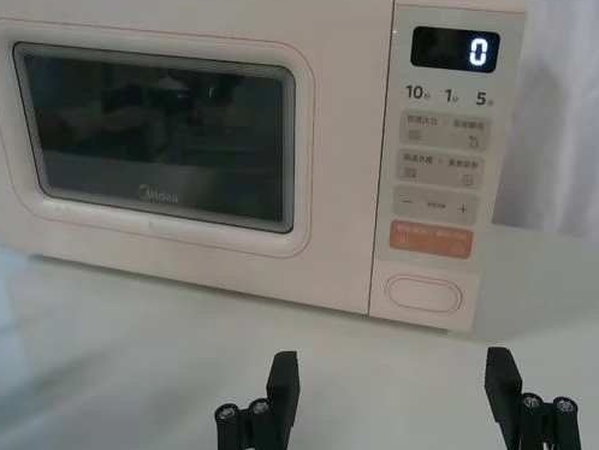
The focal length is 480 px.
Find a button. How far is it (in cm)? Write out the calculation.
Pixel: (421, 294)
Endpoints: (387, 289), (461, 299)
Size in pixels = √((461 - 387)² + (299 - 289)²) = 75 px
Real size ≈ 5.6 cm
Depth = focal length × real size / size in pixels = 480 × 5.6 / 75 = 35.8 cm
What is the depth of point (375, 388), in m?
0.323
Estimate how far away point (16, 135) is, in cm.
37.2
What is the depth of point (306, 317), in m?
0.388
